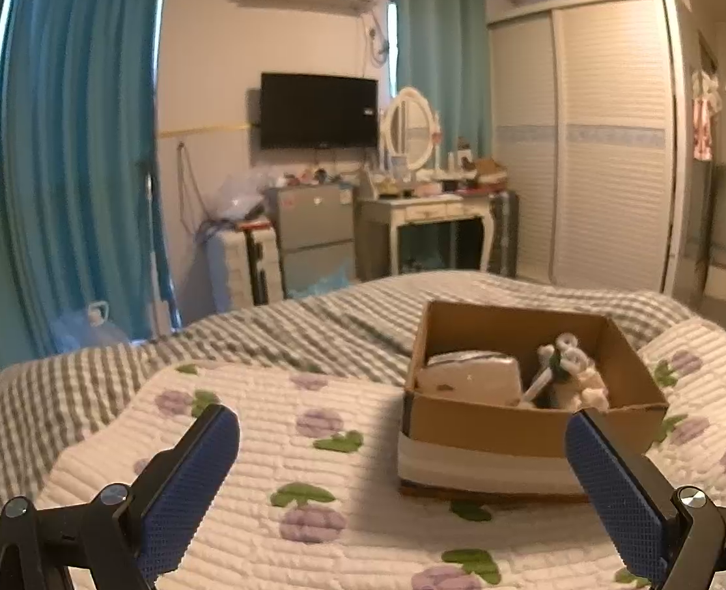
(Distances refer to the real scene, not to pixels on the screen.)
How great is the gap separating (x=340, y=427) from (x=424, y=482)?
113mm

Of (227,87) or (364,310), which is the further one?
(227,87)

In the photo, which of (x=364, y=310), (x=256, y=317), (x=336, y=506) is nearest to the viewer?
(x=336, y=506)

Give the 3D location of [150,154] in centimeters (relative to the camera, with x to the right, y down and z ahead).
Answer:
(-110.9, -71.8, 177.6)

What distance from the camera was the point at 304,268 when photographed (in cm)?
192.4

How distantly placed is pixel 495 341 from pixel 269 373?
0.264 metres

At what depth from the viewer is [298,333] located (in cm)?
56.4

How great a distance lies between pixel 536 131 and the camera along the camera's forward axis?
234.7 cm

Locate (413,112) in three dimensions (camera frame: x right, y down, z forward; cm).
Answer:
(30.0, -114.1, 231.9)

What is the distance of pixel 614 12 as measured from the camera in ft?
5.065

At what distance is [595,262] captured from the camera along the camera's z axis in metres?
2.169

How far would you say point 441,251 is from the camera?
2650 mm

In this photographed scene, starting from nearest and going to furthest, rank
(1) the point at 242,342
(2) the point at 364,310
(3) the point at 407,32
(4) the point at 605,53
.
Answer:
(1) the point at 242,342 < (2) the point at 364,310 < (4) the point at 605,53 < (3) the point at 407,32

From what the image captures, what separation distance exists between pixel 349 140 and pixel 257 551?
2222mm

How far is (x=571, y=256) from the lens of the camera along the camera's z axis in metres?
2.323

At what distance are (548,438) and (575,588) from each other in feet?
0.392

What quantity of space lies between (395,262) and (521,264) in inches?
43.49

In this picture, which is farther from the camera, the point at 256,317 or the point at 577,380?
the point at 256,317

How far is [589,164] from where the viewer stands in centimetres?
205.0

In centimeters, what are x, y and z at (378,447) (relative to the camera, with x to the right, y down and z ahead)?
(1.3, 14.4, 36.1)

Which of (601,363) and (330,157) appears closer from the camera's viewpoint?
(601,363)

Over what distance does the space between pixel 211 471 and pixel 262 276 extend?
1752 mm

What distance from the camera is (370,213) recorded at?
218.3 cm
